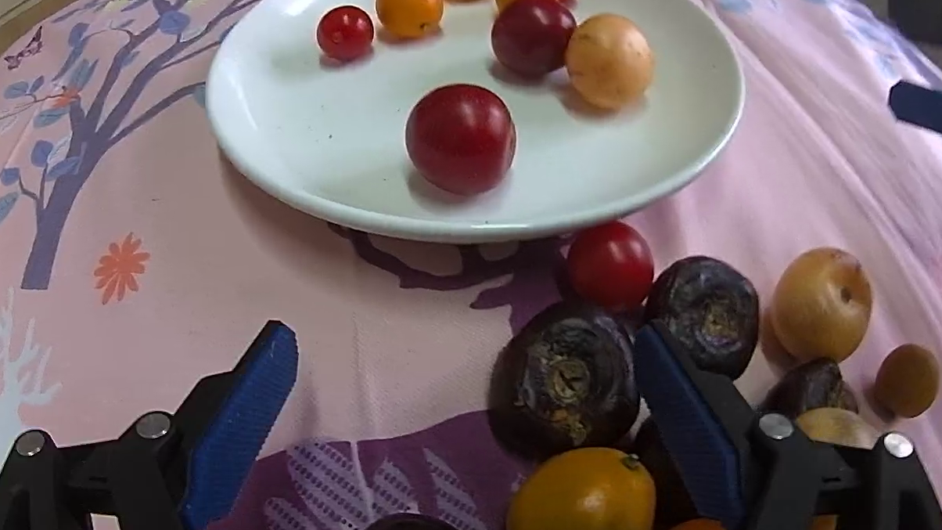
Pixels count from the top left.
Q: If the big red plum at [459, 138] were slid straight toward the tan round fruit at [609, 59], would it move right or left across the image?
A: Right.
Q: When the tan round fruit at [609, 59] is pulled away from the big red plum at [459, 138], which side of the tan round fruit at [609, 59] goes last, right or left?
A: Left.
